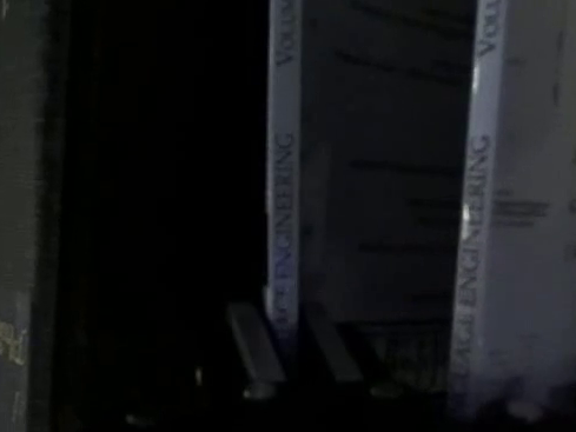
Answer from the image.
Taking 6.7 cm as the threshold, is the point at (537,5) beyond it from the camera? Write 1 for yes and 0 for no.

1

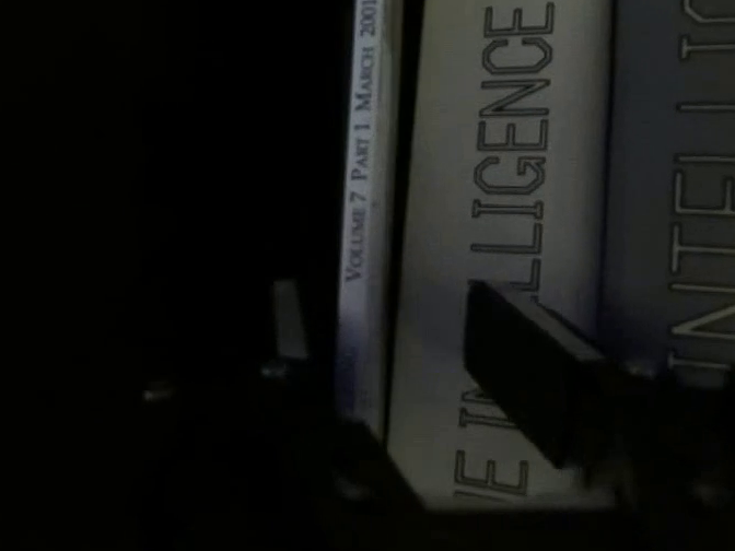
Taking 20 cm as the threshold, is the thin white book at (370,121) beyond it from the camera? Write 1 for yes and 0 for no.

0

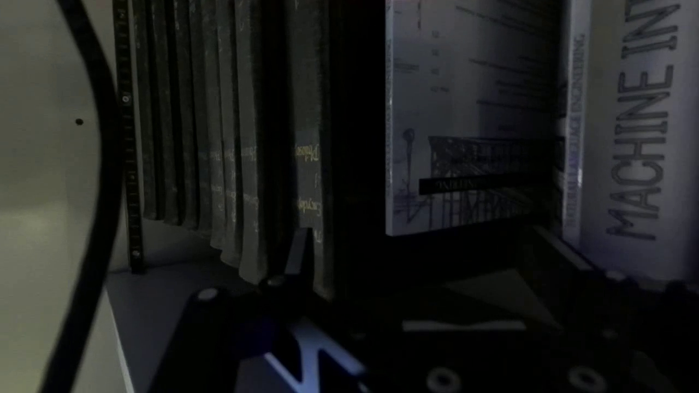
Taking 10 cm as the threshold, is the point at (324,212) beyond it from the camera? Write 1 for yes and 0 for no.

1

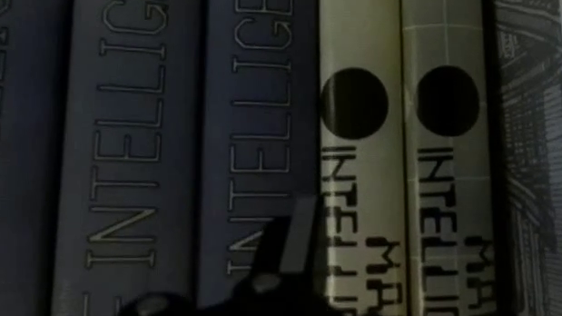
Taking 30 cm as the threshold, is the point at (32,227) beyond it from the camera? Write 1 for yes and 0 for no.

0

